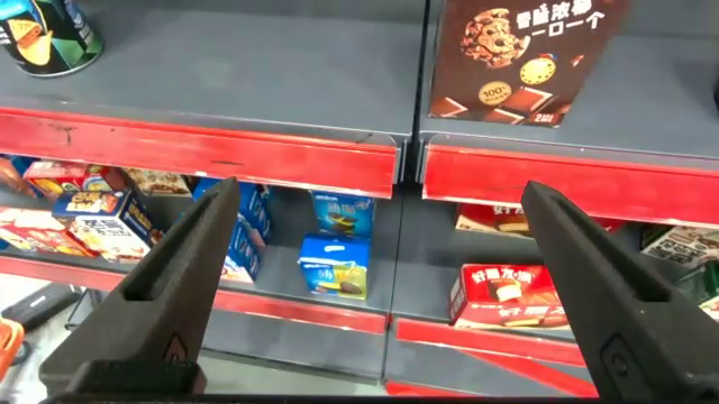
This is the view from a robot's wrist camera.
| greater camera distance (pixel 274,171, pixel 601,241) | Pixel 274,171 |
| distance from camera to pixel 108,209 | 20.7 inches |
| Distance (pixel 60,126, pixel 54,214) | 12.6 inches |
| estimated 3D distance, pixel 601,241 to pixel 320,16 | 13.7 inches |
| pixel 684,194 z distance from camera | 9.5 inches |
